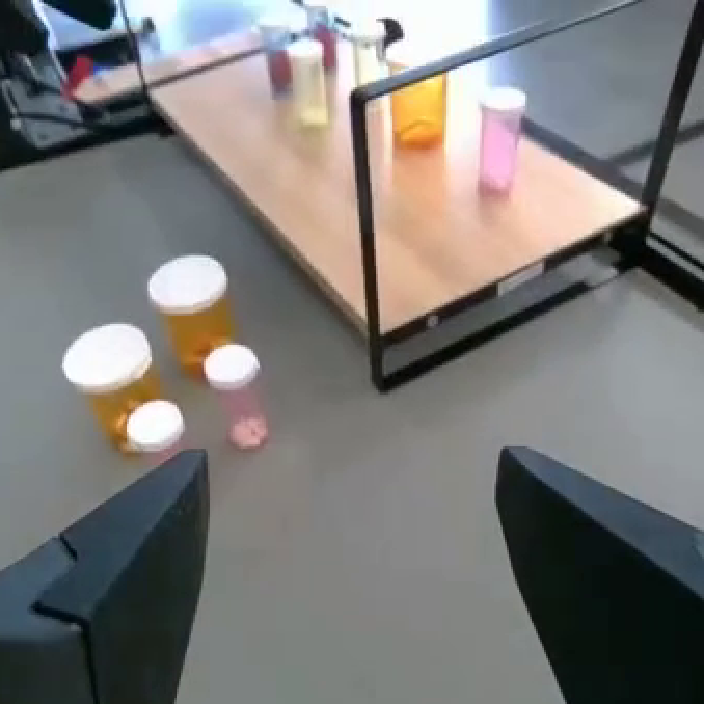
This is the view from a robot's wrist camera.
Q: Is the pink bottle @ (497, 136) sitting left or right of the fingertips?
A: Right!
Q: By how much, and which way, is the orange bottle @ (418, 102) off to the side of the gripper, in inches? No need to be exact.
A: Estimate: 3 inches right.
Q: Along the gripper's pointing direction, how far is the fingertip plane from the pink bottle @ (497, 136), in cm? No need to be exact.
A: Approx. 35 centimetres.
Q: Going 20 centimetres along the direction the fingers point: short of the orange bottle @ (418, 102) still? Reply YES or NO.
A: YES
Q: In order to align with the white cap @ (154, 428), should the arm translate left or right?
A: For the white cap @ (154, 428), it's left.
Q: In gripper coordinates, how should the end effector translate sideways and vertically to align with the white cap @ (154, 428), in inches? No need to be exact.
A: The gripper should go 3 inches left and 3 inches down.
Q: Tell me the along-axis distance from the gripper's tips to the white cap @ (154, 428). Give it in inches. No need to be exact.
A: 7 inches in the pointing direction.
